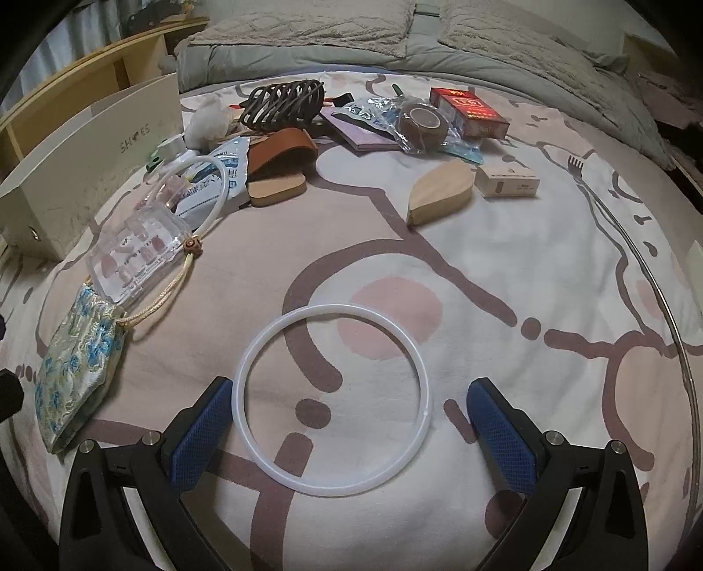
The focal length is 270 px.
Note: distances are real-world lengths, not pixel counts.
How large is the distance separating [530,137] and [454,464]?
1.321 feet

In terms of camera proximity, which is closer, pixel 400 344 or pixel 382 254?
pixel 400 344

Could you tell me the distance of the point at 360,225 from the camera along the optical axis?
0.15 meters

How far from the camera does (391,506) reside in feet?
0.25

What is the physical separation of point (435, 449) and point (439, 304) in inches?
2.62

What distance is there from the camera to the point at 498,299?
0.417 ft

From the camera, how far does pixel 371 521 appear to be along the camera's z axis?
7.4 centimetres

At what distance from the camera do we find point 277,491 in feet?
0.26

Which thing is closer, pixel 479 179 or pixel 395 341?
pixel 395 341

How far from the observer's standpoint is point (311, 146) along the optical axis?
0.551 feet

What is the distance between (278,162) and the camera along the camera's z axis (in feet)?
0.59

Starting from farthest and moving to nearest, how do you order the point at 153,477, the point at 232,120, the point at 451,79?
1. the point at 451,79
2. the point at 232,120
3. the point at 153,477

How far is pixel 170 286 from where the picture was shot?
5.00 inches

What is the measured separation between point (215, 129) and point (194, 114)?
2.06 inches

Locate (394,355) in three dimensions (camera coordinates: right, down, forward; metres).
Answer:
(0.017, 0.022, 0.112)

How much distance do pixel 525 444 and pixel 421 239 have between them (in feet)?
0.39

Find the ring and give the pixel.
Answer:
[333, 401]

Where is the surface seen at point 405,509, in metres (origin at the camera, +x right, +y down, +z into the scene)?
(0.019, 0.075, 0.076)
